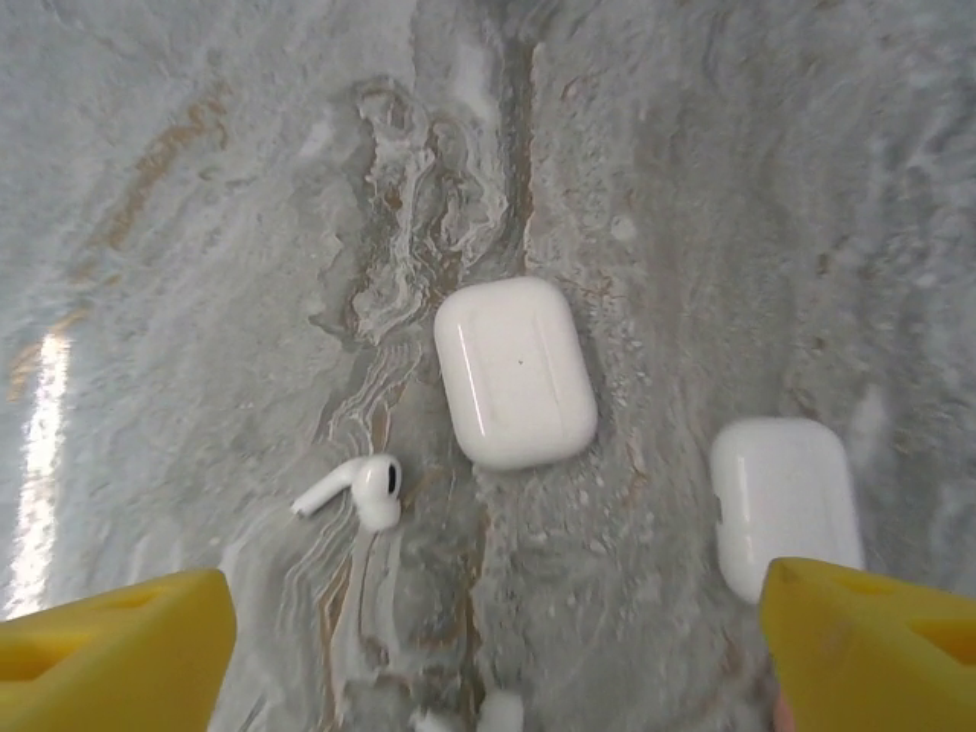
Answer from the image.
Gripper fixed: must the white earbud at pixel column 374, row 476 move left to align with it?
no

Does the gripper overshoot the white earbud with its fingertips when it advances 100 millimeters in its pointing direction?
yes

The white charging case at pixel column 513, row 369 needs to end up where the white earbud at pixel column 374, row 476 is; how far left/right, up/down and forward/back should it go by the camera's axes? Report lengths in millimetres.
left 40 millimeters, down 30 millimeters, back 11 millimeters

